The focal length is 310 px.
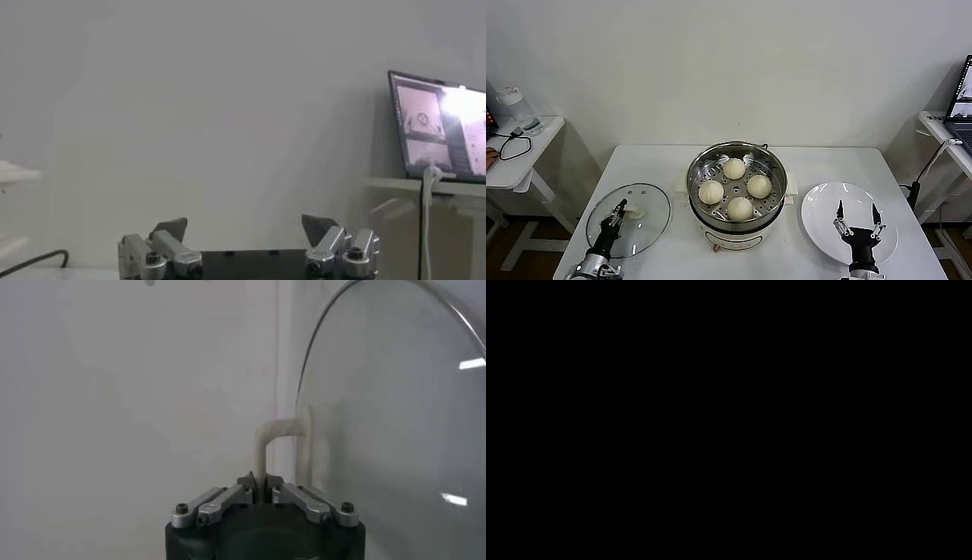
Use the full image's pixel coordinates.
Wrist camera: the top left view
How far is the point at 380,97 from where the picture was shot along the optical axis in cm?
78.9

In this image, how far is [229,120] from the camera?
672 millimetres

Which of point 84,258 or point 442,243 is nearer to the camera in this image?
point 84,258

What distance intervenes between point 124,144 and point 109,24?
9.32 inches

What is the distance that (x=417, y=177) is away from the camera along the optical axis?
2.168ft

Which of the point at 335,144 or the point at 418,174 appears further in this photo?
the point at 335,144

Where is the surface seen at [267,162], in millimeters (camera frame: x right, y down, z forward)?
(55, 51, 691)

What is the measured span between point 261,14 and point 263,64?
0.111 metres

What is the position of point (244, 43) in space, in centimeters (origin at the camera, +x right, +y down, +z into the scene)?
(0.2, -21.1, 69.5)

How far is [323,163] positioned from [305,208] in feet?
0.374

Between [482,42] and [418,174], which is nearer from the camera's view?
[418,174]

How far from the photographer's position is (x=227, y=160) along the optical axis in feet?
2.178

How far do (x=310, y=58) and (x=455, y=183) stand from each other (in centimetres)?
40.0

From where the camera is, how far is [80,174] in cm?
57.9

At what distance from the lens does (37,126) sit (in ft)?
1.855

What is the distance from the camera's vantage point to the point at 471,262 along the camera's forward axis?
581mm

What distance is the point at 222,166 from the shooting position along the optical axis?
25.98 inches
